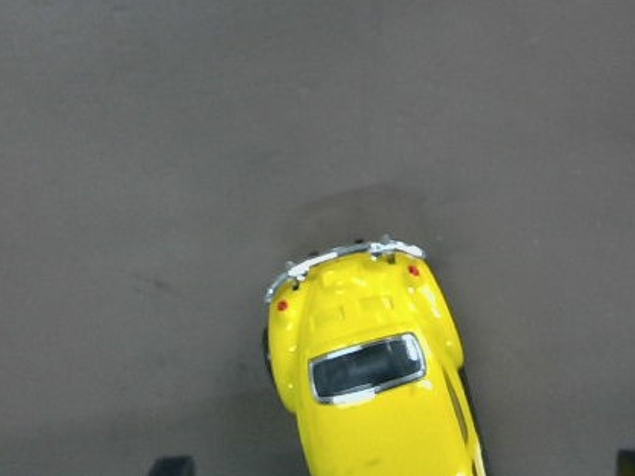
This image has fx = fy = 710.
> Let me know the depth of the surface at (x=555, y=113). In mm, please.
around 175 mm
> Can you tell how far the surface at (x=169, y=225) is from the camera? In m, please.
around 0.186 m
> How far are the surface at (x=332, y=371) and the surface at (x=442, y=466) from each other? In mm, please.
around 31 mm
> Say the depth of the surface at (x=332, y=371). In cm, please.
around 15.8 cm
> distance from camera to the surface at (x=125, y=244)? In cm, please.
around 18.8 cm
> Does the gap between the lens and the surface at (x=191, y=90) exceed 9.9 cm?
yes
